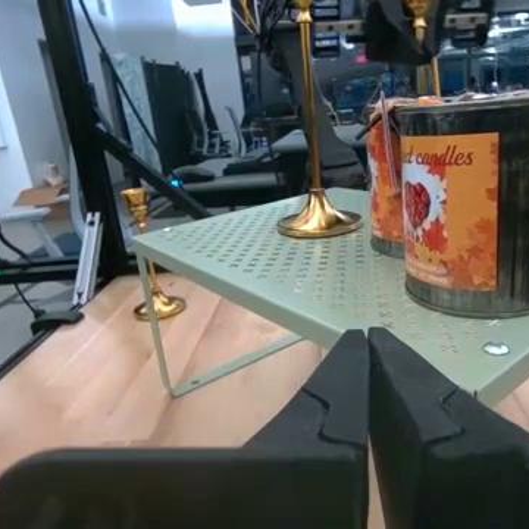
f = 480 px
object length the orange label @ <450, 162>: 58mm
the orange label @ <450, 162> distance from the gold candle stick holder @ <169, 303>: 533mm
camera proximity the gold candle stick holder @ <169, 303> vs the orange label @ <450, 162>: the orange label
